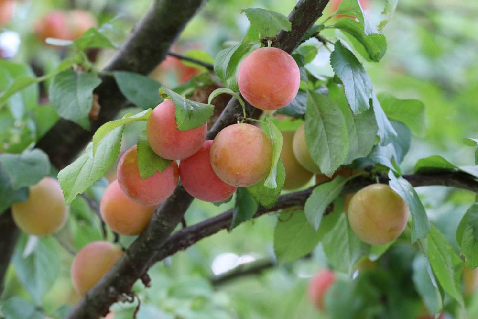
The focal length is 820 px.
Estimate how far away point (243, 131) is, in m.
0.422
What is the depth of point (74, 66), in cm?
60.9
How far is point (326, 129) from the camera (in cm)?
47.0
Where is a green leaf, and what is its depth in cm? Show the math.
Location: (325, 133)
Opposite edges: (318, 93), (331, 175)
Size in pixels = sqrt((331 - 318)**2 + (175 - 93)**2) = 83 px
Physical size ~ 4.7 cm
Distance from the camera = focal length * physical size / size in pixels = 820 * 4.7 / 83 = 46.4 cm
